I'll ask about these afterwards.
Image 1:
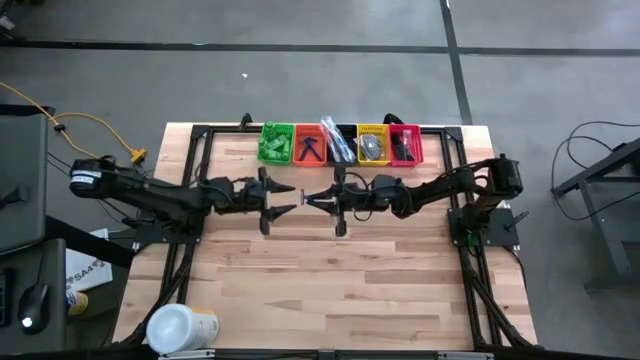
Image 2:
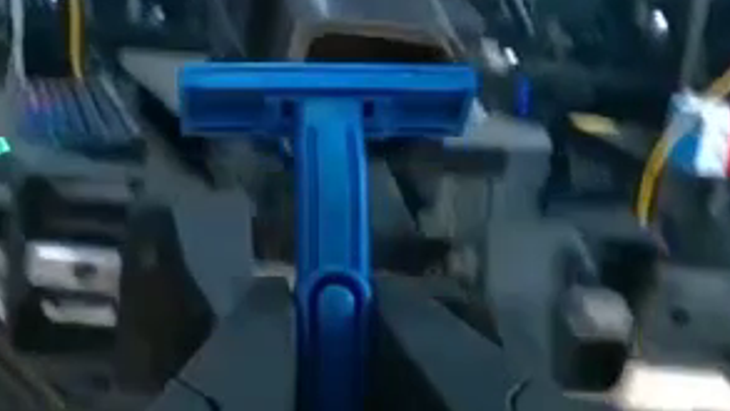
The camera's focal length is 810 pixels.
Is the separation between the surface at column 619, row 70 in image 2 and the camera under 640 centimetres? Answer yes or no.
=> Yes.
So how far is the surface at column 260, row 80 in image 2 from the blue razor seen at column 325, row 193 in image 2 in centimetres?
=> 1.9 centimetres.
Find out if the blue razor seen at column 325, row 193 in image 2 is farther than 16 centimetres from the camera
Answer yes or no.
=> No.
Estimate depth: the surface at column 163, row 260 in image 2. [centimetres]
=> 19.7 centimetres.
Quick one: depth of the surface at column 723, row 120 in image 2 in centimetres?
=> 216.1 centimetres.
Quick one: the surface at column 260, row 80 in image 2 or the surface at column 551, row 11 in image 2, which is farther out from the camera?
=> The surface at column 551, row 11 in image 2.
